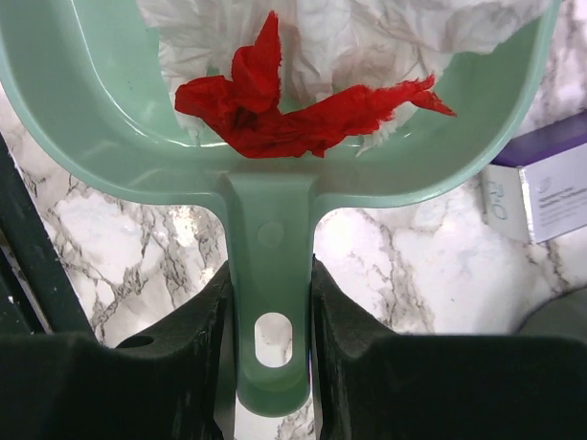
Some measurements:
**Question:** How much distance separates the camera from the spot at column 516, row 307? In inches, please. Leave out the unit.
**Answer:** 11

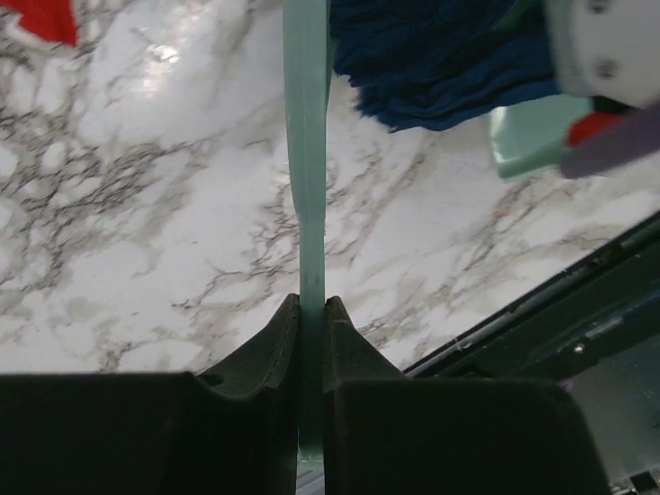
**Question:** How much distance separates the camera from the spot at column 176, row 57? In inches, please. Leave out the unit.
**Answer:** 8

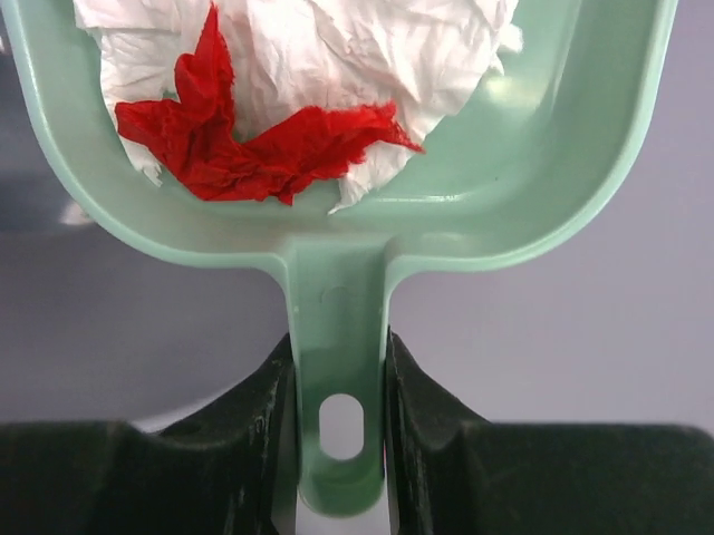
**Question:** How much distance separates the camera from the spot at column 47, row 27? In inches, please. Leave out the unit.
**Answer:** 4

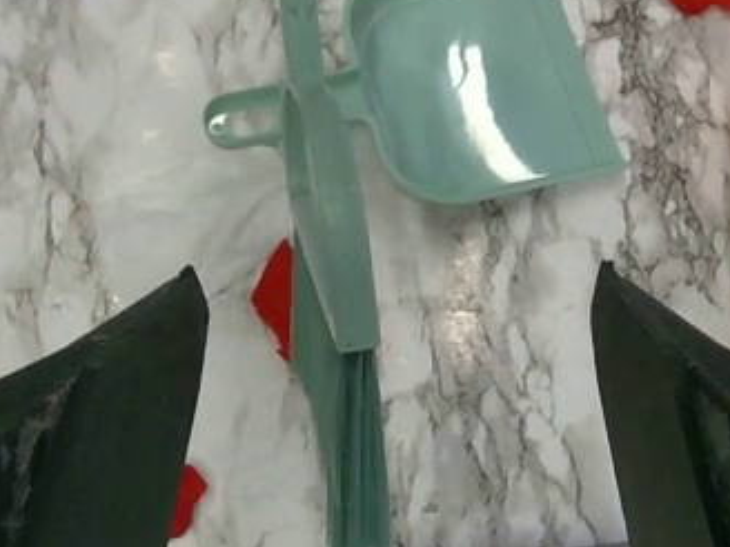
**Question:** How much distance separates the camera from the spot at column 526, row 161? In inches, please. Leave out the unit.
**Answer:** 18

